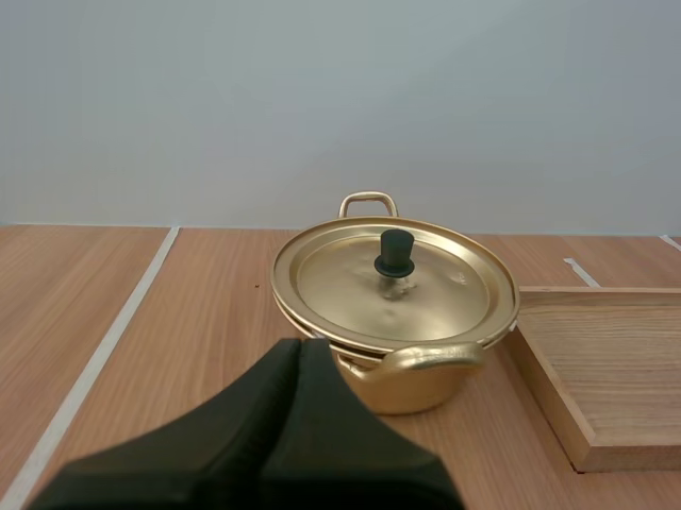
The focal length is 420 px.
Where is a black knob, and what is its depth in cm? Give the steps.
Location: (394, 262)
Endpoints: (394, 230), (394, 277)
Size in the image = 277 − 230 = 47 px
Real size ≈ 3.2 cm
Distance from the camera = focal length × real size ÷ size in the image = 420 × 3.2 ÷ 47 = 28.6 cm
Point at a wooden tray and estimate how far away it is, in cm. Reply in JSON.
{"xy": [594, 351], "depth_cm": 32.6}
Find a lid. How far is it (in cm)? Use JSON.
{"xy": [381, 284], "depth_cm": 27.3}
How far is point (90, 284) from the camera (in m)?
0.378
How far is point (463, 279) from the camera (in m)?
0.294
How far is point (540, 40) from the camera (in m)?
0.404
